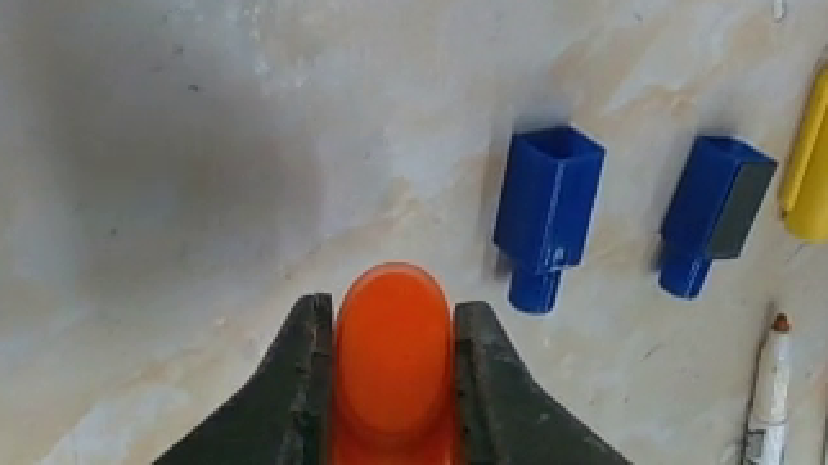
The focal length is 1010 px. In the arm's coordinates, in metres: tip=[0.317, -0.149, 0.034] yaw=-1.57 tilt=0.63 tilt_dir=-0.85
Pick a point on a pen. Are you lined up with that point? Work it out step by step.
Pen: at (770, 414)
Going straight down, the gripper lands at: (335, 258)
Gap right in the picture: about 0.119 m
Gap up in the picture: about -0.081 m
Picture right, in the arm's axes = (cos(yaw), sin(yaw)) = (cos(-1.57), sin(-1.57)) = (0.001, -1.000)
Picture up, in the arm's axes = (-sin(yaw), cos(yaw)) = (1.000, 0.001)
Move = gap right * picture right + gap up * picture up = 0.119 * (0.001, -1.000) + (-0.081) * (1.000, 0.001) = (-0.081, -0.119) m
Goal = tip + move = (0.317, -0.149) + (-0.081, -0.119) = (0.236, -0.268) m
Distance to move = sqrt((-0.081)^2 + (-0.119)^2) = 0.144 m
Lined up (within 0.02 m)? 0.144 >= 0.02, so no
